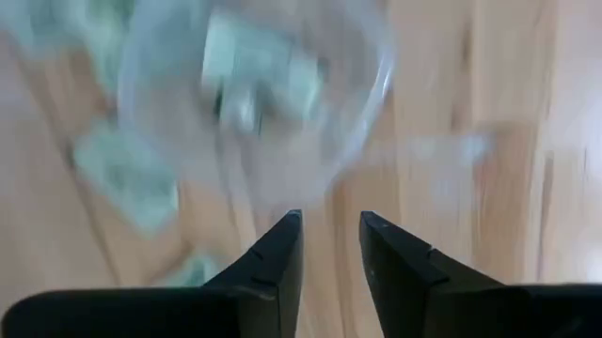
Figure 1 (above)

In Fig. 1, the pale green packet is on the left.
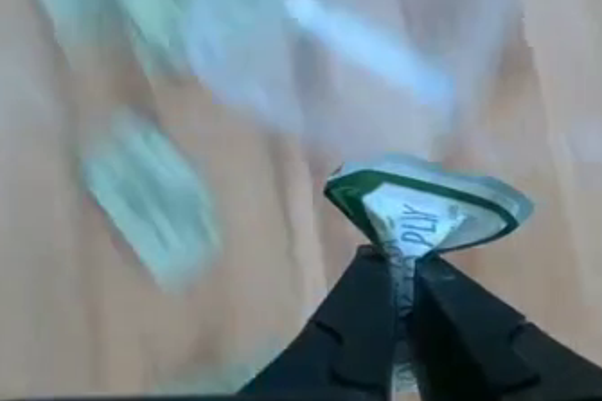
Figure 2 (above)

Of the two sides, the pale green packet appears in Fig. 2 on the left.
